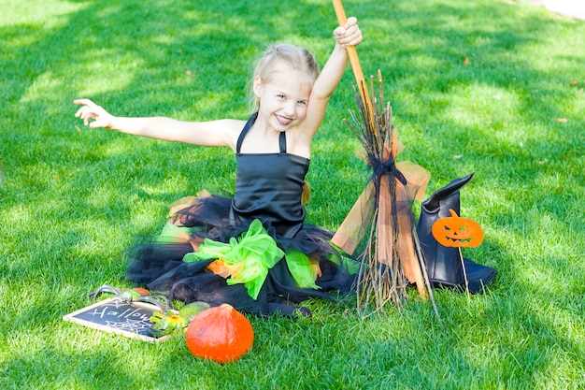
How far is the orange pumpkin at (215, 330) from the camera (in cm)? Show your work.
Edge pixels: (185, 335), (254, 335)
True size ≈ 26.2 cm
Apparent size = 254 − 185 = 69 px
Focal length ≈ 700 px
Distance = focal length × true size ÷ apparent size = 700 × 26.2 ÷ 69 = 265.8 cm
